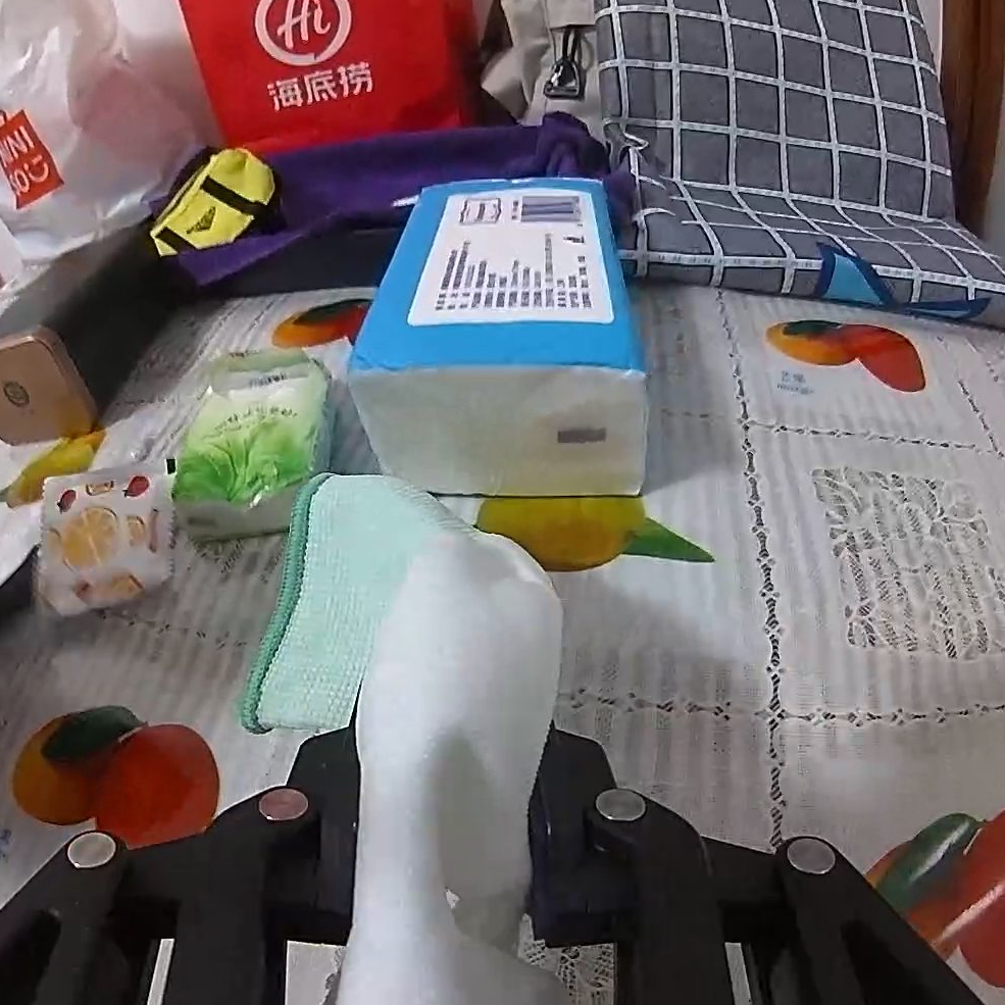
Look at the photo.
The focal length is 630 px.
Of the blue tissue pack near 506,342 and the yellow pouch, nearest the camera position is the blue tissue pack.
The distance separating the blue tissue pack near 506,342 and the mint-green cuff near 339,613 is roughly 93 mm.
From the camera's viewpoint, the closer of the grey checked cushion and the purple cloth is the grey checked cushion.
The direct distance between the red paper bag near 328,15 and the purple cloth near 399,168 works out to 152 mm.
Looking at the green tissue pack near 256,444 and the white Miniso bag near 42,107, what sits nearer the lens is the green tissue pack.
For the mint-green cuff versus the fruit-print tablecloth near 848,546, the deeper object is the fruit-print tablecloth.
